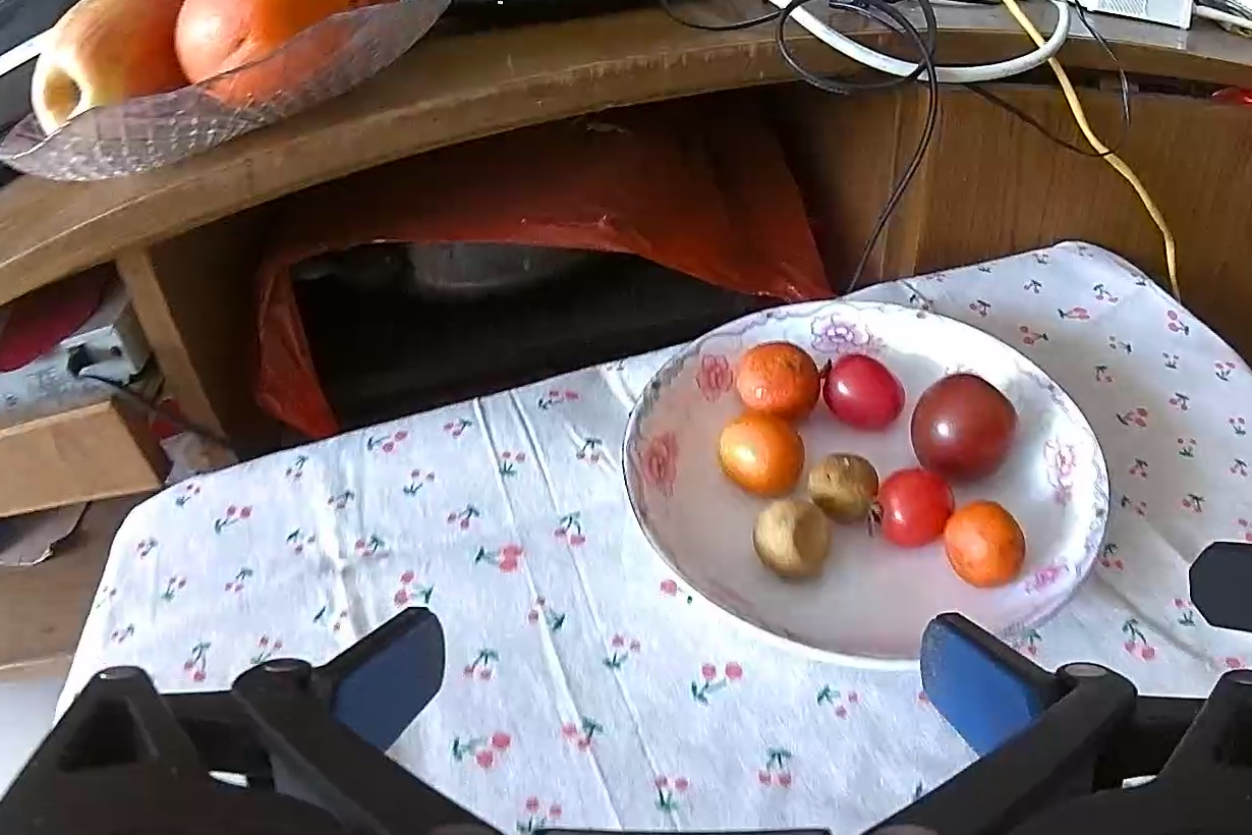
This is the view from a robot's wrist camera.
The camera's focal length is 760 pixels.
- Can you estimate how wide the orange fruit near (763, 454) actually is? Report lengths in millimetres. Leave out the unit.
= 33
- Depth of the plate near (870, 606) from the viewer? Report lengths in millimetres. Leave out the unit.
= 249
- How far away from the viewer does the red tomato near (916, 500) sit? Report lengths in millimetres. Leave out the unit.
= 254
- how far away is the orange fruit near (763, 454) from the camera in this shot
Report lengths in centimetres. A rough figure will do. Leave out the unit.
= 28
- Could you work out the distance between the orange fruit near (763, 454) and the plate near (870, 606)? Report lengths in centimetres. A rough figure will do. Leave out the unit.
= 7
